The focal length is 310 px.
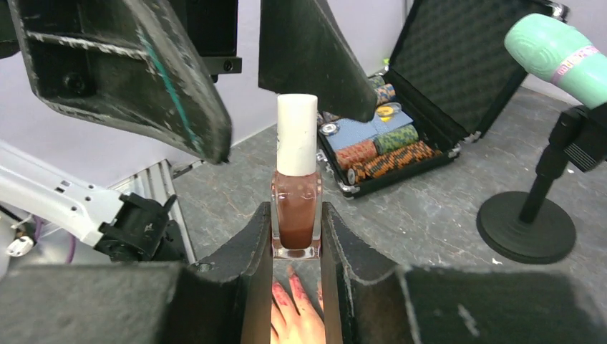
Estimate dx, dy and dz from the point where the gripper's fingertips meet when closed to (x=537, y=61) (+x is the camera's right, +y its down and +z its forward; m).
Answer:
(0.214, -0.117, 0.127)

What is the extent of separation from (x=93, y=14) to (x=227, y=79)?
632 millimetres

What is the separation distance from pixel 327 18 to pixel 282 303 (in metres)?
0.349

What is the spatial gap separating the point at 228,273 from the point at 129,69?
69 mm

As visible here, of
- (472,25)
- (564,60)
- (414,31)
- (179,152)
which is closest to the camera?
(564,60)

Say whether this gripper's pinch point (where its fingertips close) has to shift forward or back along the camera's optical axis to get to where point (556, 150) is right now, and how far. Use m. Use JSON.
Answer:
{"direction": "forward", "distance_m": 0.162}

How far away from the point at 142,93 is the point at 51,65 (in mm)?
40

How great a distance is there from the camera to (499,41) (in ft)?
1.504

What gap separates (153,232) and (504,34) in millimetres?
574

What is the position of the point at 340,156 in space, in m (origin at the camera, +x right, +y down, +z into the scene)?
(0.066, -0.028, 0.534)

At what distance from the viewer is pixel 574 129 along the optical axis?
28.7cm

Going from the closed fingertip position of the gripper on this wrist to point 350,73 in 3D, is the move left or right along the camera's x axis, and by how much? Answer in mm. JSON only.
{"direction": "right", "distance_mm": 23}

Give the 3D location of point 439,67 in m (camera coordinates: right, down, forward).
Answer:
(0.254, -0.194, 0.568)

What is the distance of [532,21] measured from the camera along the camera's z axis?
28.1 cm

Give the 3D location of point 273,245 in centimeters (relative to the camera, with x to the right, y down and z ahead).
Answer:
(-1.2, 2.9, 12.4)

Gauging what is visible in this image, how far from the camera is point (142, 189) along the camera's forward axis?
0.670 meters

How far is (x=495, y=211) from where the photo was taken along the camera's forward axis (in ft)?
1.392

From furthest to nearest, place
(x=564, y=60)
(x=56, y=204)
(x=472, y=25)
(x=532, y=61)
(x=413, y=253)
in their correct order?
(x=472, y=25)
(x=413, y=253)
(x=56, y=204)
(x=532, y=61)
(x=564, y=60)

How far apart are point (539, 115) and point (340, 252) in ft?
2.095

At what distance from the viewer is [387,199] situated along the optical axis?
50.1 centimetres

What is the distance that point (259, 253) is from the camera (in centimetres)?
8.7

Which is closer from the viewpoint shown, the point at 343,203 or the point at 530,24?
the point at 530,24

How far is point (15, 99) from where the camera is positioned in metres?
0.542

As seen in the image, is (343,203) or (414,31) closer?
(343,203)

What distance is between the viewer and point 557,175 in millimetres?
329

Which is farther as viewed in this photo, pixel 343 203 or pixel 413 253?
pixel 343 203

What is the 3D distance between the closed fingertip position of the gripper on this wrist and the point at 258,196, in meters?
0.435
